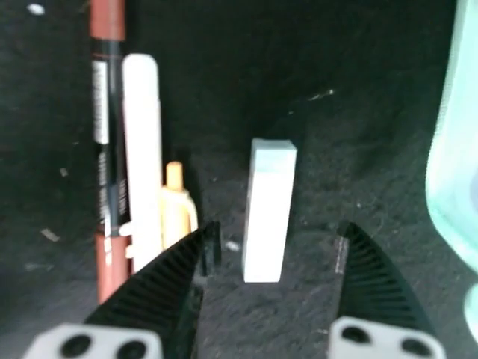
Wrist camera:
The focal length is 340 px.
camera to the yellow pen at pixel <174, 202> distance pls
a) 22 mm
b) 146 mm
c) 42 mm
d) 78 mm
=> b
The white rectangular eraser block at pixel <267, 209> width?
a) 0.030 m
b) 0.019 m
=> b
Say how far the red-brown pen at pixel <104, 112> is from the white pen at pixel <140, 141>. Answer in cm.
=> 1.7 cm
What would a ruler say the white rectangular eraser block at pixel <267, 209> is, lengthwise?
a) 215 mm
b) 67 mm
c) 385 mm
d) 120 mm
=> b
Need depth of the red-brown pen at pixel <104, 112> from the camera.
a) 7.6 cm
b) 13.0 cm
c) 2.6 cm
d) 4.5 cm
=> b
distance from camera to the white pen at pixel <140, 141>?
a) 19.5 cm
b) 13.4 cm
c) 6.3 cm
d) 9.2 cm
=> b
